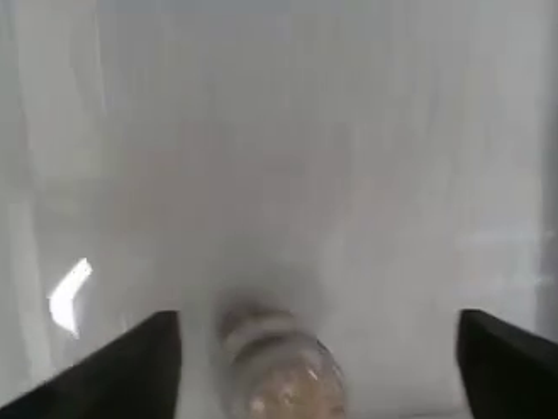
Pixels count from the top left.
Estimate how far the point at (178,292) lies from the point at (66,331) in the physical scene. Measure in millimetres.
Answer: 45 mm
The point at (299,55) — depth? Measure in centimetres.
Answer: 21.8 cm
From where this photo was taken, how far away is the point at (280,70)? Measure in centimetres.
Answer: 21.7 cm
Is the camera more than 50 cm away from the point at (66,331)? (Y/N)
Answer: N
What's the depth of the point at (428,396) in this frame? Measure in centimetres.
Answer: 24.7 cm
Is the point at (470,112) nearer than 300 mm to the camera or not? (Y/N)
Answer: Y
